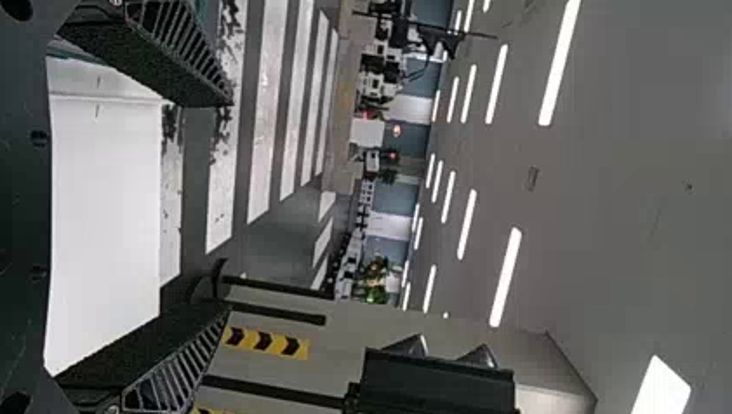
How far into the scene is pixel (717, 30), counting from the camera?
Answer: roughly 1.92 metres
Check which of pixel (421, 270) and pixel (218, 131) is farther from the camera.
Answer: pixel (421, 270)
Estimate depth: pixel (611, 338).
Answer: roughly 2.34 metres
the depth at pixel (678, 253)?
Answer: roughly 1.92 metres
